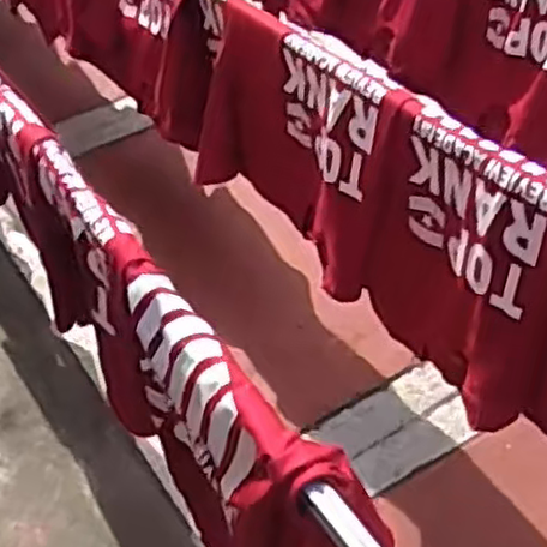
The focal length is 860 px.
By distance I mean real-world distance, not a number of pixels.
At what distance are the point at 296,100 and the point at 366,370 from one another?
561 millimetres

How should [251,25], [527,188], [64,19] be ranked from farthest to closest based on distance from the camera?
[64,19], [251,25], [527,188]

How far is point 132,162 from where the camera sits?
6.720ft

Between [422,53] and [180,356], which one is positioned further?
[422,53]

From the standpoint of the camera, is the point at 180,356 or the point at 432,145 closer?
the point at 180,356

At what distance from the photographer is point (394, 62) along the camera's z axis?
172.9cm

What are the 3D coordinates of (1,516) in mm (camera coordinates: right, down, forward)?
(-463, 414, 1427)

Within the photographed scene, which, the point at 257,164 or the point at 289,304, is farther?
the point at 289,304

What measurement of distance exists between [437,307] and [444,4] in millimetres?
704

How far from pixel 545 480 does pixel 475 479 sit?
14.1 centimetres

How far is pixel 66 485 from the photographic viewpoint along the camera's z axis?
1443 millimetres

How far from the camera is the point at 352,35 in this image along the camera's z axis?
1811mm

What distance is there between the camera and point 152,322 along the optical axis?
0.837m

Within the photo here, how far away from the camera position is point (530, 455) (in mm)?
1486

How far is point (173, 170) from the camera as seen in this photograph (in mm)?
2025

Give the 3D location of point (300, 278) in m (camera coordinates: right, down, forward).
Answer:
(0.056, 0.012, 1.815)

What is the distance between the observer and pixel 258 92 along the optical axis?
1403 mm

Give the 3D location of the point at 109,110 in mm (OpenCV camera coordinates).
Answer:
(-440, -435, 2309)

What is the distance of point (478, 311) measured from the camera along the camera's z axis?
1088 mm

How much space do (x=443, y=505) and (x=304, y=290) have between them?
554 mm

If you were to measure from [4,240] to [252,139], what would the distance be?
74.5 centimetres

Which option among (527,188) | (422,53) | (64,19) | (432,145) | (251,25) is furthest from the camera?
(64,19)

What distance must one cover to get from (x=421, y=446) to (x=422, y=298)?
40.3 cm
